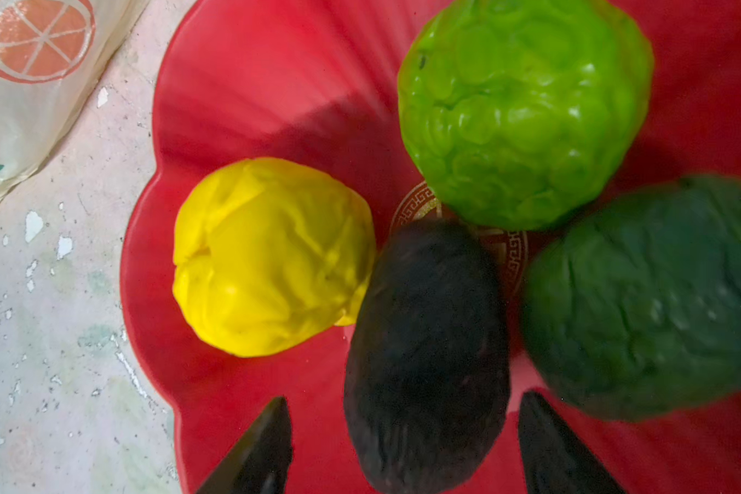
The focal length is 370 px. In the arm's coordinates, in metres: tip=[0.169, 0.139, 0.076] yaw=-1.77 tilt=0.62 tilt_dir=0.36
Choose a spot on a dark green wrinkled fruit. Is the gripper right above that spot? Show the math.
Dark green wrinkled fruit: at (707, 279)
Spot straight below the gripper: (452, 330)
Error right in the image ≈ 0.068 m
Error up in the image ≈ 0.034 m
Image right, in the arm's axes = (cos(yaw), sin(yaw)) = (cos(-1.77), sin(-1.77)) = (-0.198, -0.980)
Image up, in the arm's axes = (-sin(yaw), cos(yaw)) = (0.980, -0.198)
Move = error right × image right + error up × image up = 0.068 × (-0.198, -0.980) + 0.034 × (0.980, -0.198) = (0.020, -0.073) m
Target = tip + move = (0.169, 0.139) + (0.020, -0.073) = (0.189, 0.066) m
Length of the move = √(0.020² + (-0.073)²) = 0.076 m
Lined up (within 0.02 m)? 0.076 ≥ 0.02, so no
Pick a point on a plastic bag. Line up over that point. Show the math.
Plastic bag: at (25, 44)
Spot straight below the gripper: (452, 330)
Error right in the image ≈ -0.207 m
Error up in the image ≈ 0.126 m
Image right, in the arm's axes = (cos(yaw), sin(yaw)) = (cos(-1.77), sin(-1.77)) = (-0.198, -0.980)
Image up, in the arm's axes = (-sin(yaw), cos(yaw)) = (0.980, -0.198)
Move = error right × image right + error up × image up = -0.207 × (-0.198, -0.980) + 0.126 × (0.980, -0.198) = (0.164, 0.178) m
Target = tip + move = (0.169, 0.139) + (0.164, 0.178) = (0.333, 0.317) m
Length of the move = √(0.164² + 0.178²) = 0.242 m
Already lined up (within 0.02 m)? 0.242 ≥ 0.02, so no
